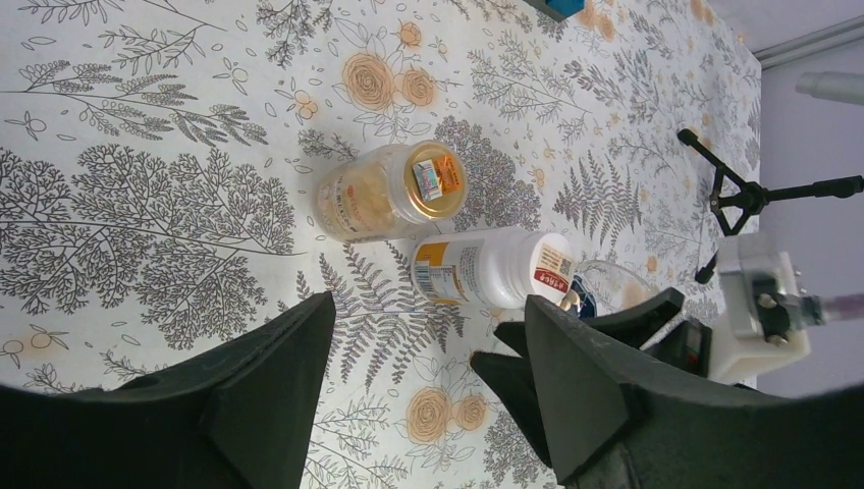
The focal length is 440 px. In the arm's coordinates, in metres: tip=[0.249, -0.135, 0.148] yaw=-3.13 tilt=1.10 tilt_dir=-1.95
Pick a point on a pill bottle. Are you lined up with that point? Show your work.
Pill bottle: pixel (487, 267)
Where the gripper would land if it went straight down: (290, 298)
Error right in the image ≈ 0.082 m
Error up in the image ≈ 0.017 m
Image right, in the arm's axes = (cos(yaw), sin(yaw)) = (cos(-3.13), sin(-3.13)) = (-1.000, -0.012)
Image up, in the arm's axes = (-sin(yaw), cos(yaw)) = (0.012, -1.000)
Move = error right × image right + error up × image up = 0.082 × (-1.000, -0.012) + 0.017 × (0.012, -1.000) = (-0.082, -0.018) m
Target = tip + move = (0.249, -0.135) + (-0.082, -0.018) = (0.167, -0.153) m
Length of the move = √((-0.082)² + (-0.018)²) = 0.084 m
Lined up (within 0.02 m)? 0.084 ≥ 0.02, so no
